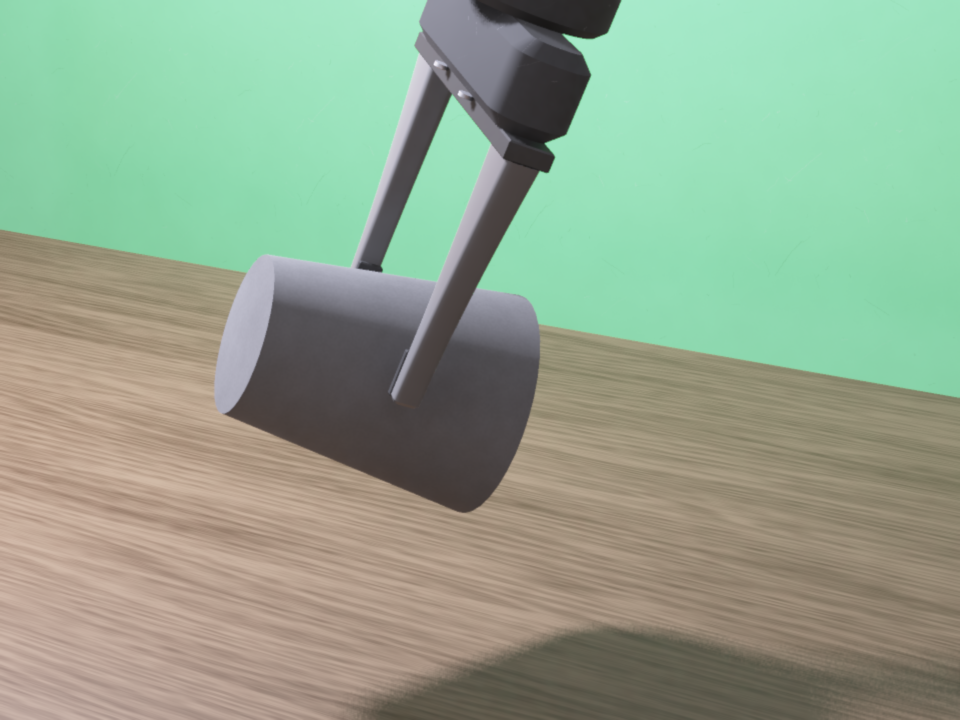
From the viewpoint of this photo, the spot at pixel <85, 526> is 82.1 centimeters away.
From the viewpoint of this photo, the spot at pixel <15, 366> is 102.9 centimeters away.
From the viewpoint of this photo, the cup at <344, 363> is 64.4 centimeters away.
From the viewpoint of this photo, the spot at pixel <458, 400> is 65.3 centimeters away.
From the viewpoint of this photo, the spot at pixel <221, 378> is 67.4 centimeters away.
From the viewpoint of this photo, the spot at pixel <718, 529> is 82.0 centimeters away.
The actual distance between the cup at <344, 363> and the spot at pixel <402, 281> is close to 4.0 centimeters.
